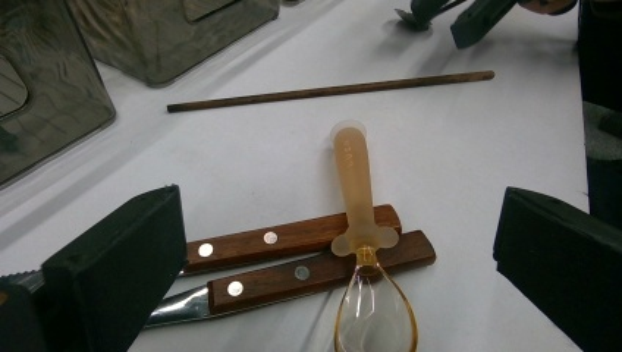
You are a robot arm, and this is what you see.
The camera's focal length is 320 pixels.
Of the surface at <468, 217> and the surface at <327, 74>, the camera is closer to the surface at <468, 217>.
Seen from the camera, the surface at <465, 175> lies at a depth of 18.8 cm.
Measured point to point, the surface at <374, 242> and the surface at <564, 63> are 29.5 cm apart.
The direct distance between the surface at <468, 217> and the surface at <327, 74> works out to 14.4 cm.
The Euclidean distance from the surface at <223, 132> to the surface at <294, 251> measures 9.2 cm.
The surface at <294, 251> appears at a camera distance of 13.8 cm.
